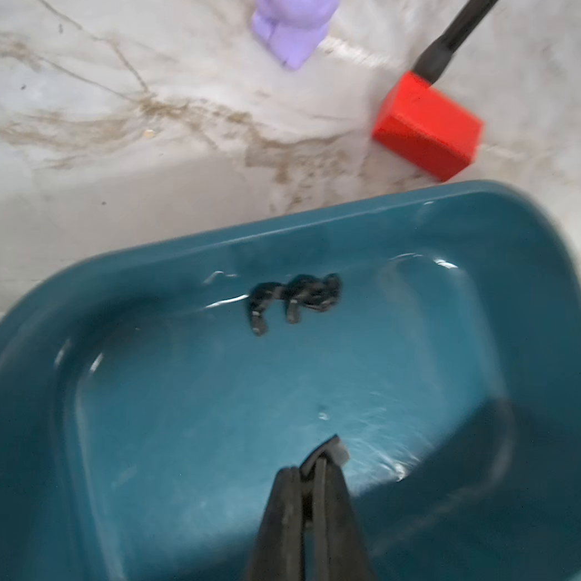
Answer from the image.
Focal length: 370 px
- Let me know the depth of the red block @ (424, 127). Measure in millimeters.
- 207mm.
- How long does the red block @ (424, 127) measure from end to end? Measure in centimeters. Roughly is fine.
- 6cm.
